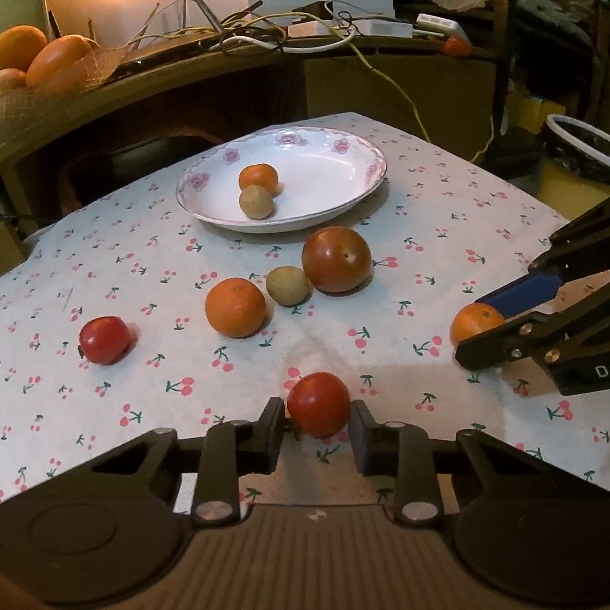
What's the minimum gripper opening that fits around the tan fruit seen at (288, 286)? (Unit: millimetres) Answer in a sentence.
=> From the image, the width of the tan fruit seen at (288, 286) is estimated at 25 millimetres.
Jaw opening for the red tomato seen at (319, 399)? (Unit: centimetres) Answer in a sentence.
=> To fit around the red tomato seen at (319, 399), the fingers should spread 2.7 centimetres.
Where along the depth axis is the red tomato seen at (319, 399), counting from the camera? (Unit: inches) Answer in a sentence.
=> The red tomato seen at (319, 399) is at a depth of 5.8 inches.
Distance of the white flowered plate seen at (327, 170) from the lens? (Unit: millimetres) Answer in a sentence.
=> From the lens, the white flowered plate seen at (327, 170) is about 316 millimetres away.
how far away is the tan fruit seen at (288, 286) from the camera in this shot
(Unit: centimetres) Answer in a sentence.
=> The estimated depth of the tan fruit seen at (288, 286) from the camera is 20.9 centimetres.
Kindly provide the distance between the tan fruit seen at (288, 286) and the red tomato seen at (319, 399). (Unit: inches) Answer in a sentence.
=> The distance separating the tan fruit seen at (288, 286) and the red tomato seen at (319, 399) is roughly 3.3 inches.
